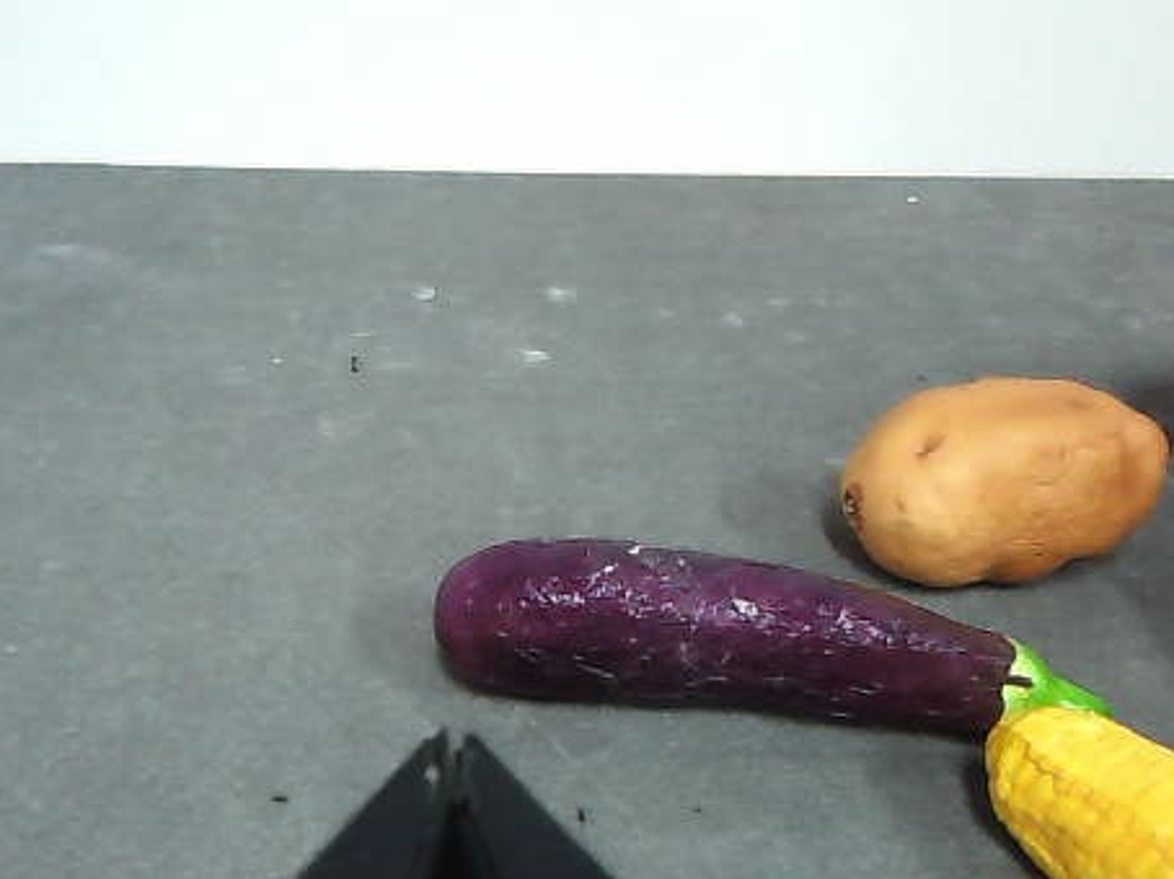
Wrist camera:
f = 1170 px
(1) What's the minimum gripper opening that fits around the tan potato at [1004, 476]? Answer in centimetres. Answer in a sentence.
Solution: The true width of the tan potato at [1004, 476] is 6.4 cm.
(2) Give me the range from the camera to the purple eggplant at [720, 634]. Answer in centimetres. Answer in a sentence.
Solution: The distance between the lens and the purple eggplant at [720, 634] is 29.6 cm.
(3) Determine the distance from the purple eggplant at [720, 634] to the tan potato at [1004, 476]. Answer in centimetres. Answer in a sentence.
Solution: The Euclidean distance from the purple eggplant at [720, 634] to the tan potato at [1004, 476] measures 11.0 cm.
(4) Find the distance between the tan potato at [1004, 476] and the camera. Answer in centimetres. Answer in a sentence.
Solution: Seen from the camera, the tan potato at [1004, 476] lies at a depth of 34.0 cm.
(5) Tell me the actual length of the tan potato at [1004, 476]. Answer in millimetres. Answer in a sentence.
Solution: In real life, the tan potato at [1004, 476] is about 95 mm long.
